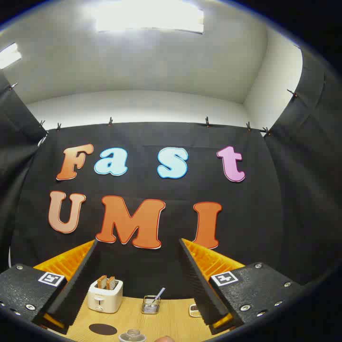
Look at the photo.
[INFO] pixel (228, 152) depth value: 97.7 cm.
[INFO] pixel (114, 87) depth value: 208.6 cm.
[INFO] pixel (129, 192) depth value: 82.4 cm.
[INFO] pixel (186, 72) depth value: 185.1 cm.
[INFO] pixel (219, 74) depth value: 180.8 cm.
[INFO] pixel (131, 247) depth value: 66.2 cm.
